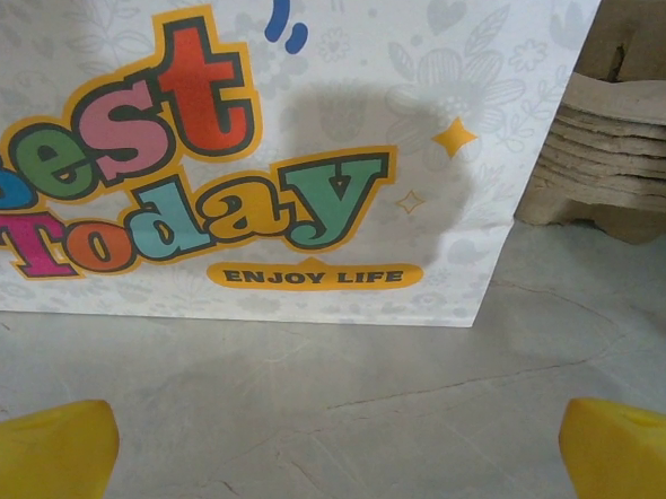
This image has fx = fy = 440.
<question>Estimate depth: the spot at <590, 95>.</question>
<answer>13.8 centimeters.</answer>
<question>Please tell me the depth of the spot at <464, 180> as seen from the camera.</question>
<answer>11.8 centimeters.</answer>
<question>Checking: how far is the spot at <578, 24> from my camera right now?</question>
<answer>8.9 centimeters.</answer>
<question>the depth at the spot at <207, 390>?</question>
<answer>16.0 centimeters.</answer>
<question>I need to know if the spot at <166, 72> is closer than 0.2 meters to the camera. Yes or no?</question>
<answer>Yes.</answer>
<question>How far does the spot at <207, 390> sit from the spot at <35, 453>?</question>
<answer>9.2 centimeters.</answer>
